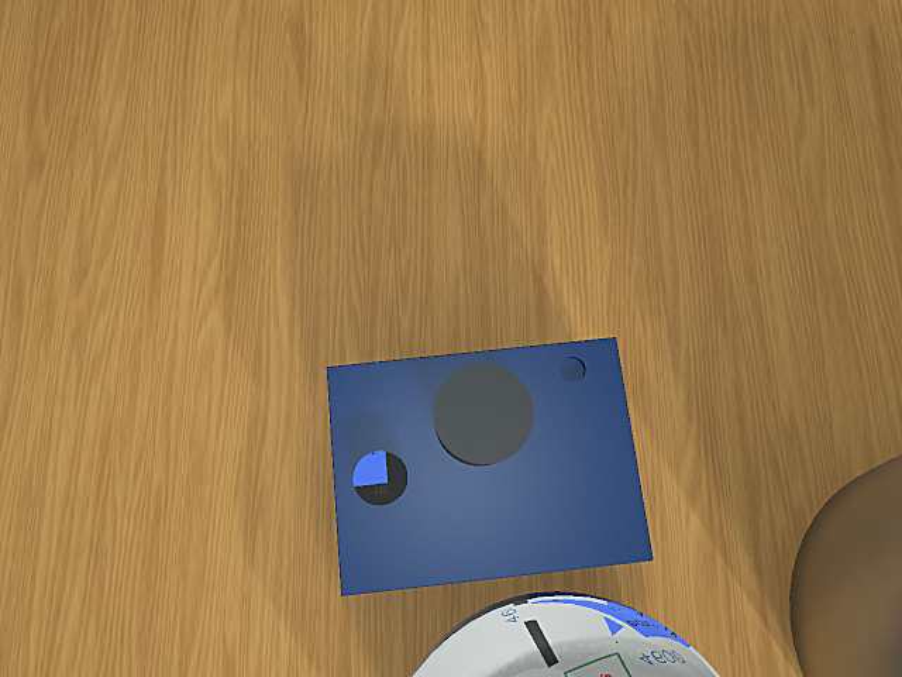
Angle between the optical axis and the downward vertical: 13°
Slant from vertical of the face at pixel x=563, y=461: 90°
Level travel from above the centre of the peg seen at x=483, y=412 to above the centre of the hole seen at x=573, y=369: 1.7 inches
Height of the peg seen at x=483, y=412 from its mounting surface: 1.3 inches
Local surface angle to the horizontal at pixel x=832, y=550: 78°
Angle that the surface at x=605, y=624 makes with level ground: 51°
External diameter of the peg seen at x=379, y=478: 0.8 inches
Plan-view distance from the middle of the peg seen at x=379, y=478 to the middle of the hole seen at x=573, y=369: 3.5 inches
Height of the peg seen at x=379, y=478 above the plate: 0.3 inches
